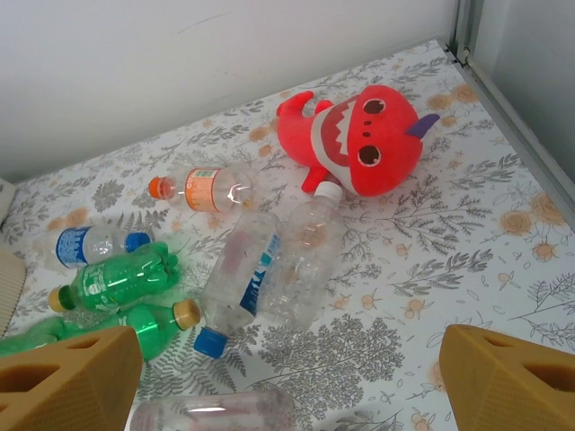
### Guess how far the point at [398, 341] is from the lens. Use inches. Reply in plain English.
Estimated at 13.5 inches.

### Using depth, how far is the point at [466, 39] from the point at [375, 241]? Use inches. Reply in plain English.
About 14.7 inches apart.

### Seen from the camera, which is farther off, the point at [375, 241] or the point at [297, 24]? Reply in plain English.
I think the point at [297, 24].

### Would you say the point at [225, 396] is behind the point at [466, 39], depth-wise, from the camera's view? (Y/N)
N.

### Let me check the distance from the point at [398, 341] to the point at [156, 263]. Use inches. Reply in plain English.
~10.9 inches

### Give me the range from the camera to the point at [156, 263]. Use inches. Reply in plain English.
Close to 16.2 inches.

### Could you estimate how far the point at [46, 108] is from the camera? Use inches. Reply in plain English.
The point at [46, 108] sits about 23.4 inches away.

